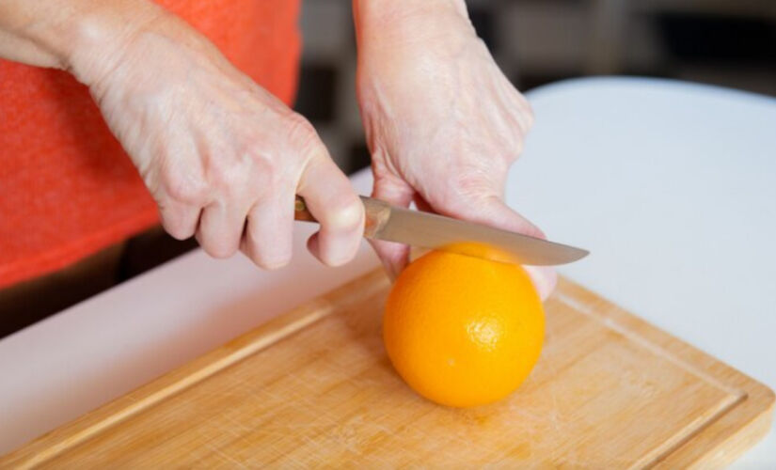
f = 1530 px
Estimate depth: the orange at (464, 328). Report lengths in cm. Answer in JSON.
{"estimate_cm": 73.8}
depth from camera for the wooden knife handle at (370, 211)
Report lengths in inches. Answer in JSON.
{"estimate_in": 30.0}
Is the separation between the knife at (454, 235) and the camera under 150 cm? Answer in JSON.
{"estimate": true}
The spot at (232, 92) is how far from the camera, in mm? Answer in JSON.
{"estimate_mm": 719}
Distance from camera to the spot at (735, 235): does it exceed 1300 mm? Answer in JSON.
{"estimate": false}
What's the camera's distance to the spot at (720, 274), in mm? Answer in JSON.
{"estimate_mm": 873}
